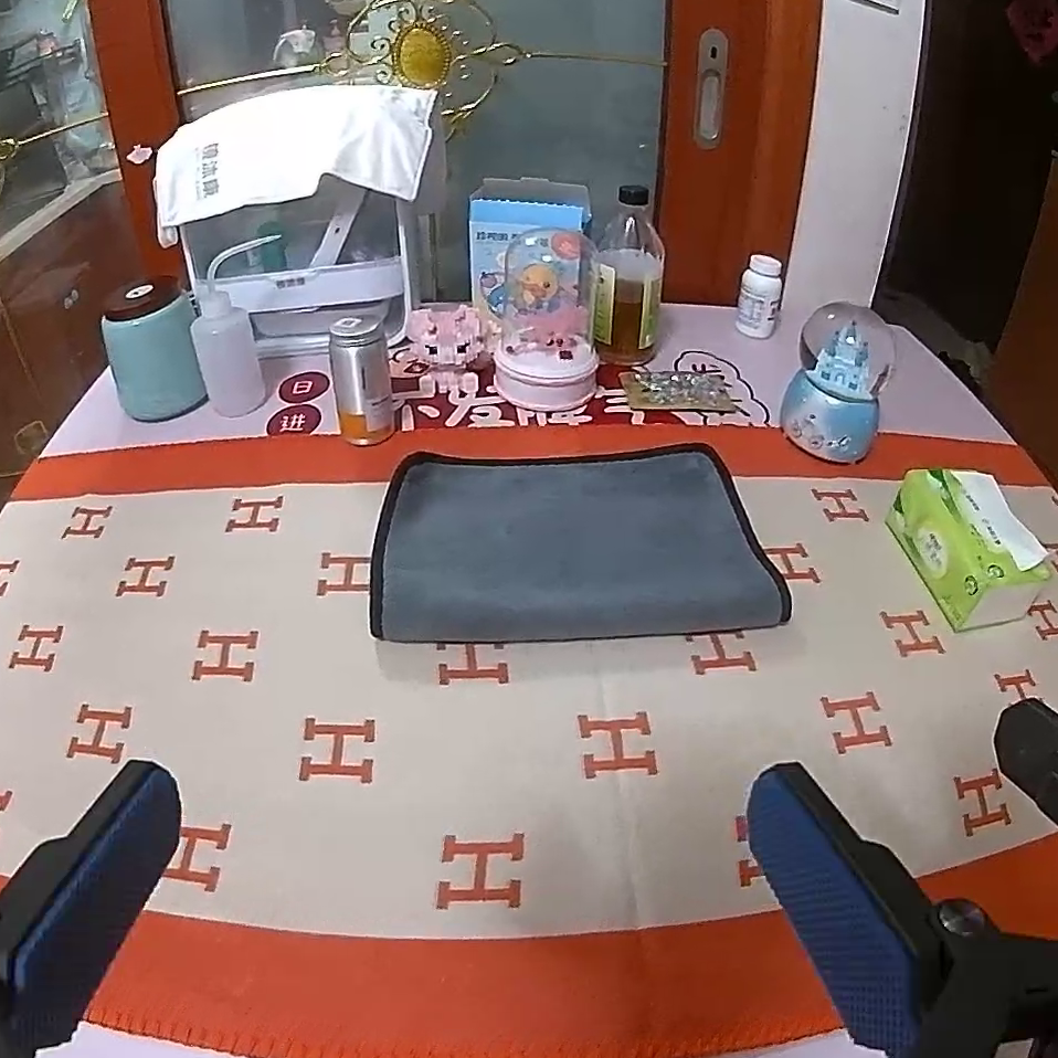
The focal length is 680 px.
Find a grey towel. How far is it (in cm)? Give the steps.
Pixel: (572, 545)
Edges: (373, 553), (757, 538)
Span in pixels = √((757 − 373)² + (553 − 538)²) = 384 px
True span ≈ 29.8 cm
Depth = focal length × true span ÷ span in pixels = 680 × 29.8 ÷ 384 = 52.8 cm
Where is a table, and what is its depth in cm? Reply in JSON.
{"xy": [462, 998], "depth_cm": 30.8}
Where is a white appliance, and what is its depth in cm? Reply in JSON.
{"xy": [306, 235], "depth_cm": 65.3}
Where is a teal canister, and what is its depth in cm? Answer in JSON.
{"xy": [154, 352], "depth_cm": 62.5}
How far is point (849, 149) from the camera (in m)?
0.657
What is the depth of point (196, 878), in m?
0.354
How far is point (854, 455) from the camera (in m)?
0.575
